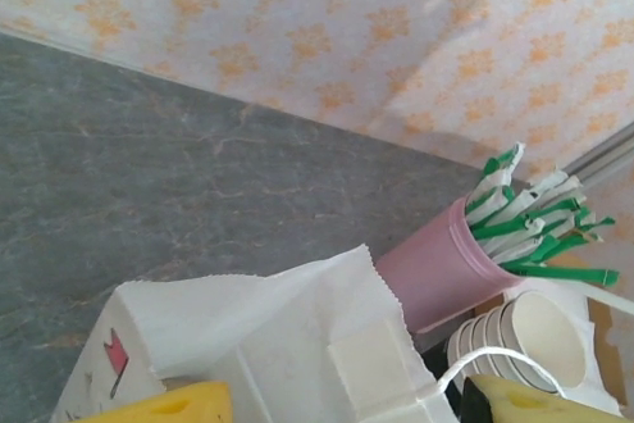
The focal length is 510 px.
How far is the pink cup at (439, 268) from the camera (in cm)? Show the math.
Physical span ~ 9.7 cm
Edges: (414, 233), (468, 309)
Apparent span = sqrt((468 - 414)**2 + (309 - 233)**2) = 93 px
Depth = focal length * physical span / apparent span = 510 * 9.7 / 93 = 53.2 cm
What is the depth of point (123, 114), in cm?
52.6
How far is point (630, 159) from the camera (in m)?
0.832
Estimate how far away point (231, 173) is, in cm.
56.2
